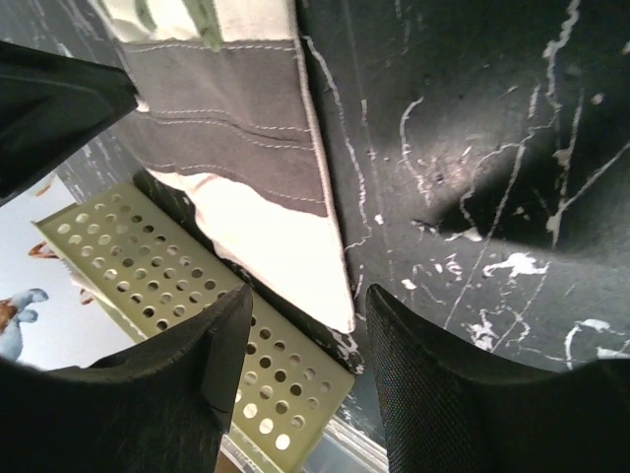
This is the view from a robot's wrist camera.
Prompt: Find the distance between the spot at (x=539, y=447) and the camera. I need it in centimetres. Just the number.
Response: 4.2

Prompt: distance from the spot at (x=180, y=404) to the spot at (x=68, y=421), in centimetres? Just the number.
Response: 2.8

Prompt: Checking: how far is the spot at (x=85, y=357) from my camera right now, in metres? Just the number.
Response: 0.745

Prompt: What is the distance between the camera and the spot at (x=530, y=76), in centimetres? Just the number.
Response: 9.2

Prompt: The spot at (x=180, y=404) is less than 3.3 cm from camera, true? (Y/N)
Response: N

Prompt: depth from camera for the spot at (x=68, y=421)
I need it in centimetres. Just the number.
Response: 4.3

